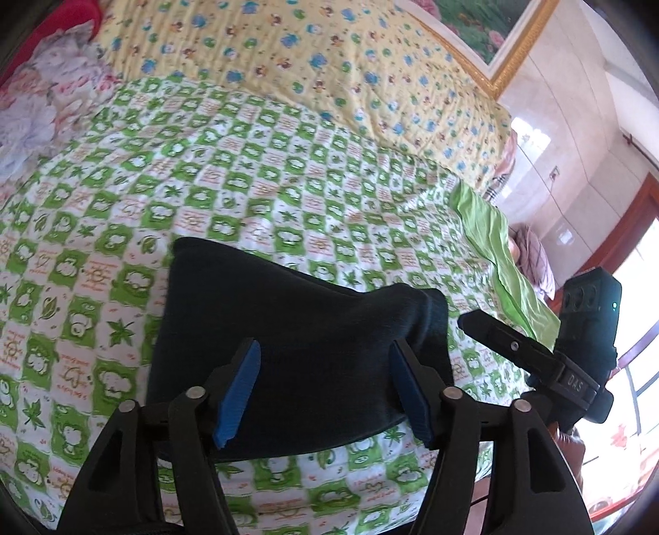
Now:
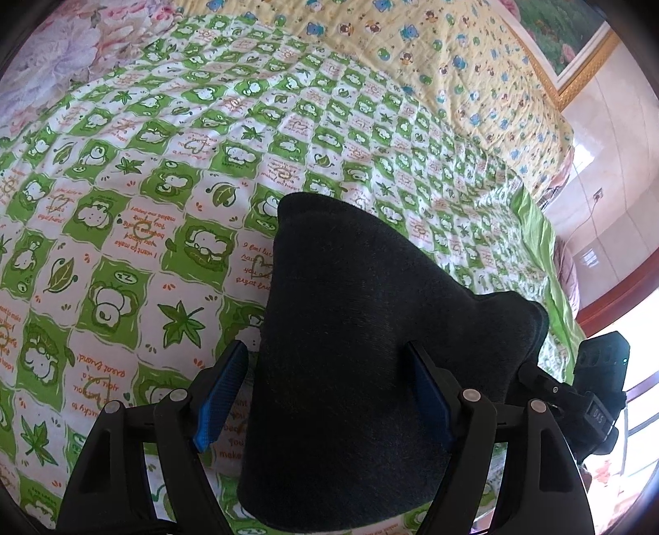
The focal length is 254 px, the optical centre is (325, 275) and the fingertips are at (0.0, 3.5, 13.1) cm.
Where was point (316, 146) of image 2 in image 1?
[226, 191]
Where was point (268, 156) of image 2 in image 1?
[182, 208]
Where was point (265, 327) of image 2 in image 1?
[158, 337]
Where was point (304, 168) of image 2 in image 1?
[211, 213]
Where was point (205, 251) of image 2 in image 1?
[135, 286]
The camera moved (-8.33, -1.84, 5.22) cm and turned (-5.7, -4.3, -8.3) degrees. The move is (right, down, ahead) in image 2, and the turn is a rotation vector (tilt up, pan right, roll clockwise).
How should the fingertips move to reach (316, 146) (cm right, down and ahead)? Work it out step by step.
Same point in image 1: (226, 191)
Lens distortion: too large to triangulate
Depth ≈ 26.0 cm
Right of the camera ≈ -0.9 cm
Down from the camera ≈ -14.5 cm
Offset = (right, down, depth) − fingertips = (-0.9, -14.5, 26.0) − (0.0, 3.5, 13.1) = (-0.9, -18.0, 12.9) cm
Would closing now pinch that exact spot? no
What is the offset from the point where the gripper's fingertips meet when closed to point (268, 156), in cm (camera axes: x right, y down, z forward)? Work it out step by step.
Same point in image 1: (182, 208)
Lens distortion: too large to triangulate
Depth ≈ 21.1 cm
Right of the camera ≈ -5.2 cm
Down from the camera ≈ -10.9 cm
Offset = (right, down, depth) − fingertips = (-5.2, -10.9, 21.1) − (0.0, 3.5, 13.1) = (-5.2, -14.4, 8.0) cm
Would closing now pinch that exact spot? no
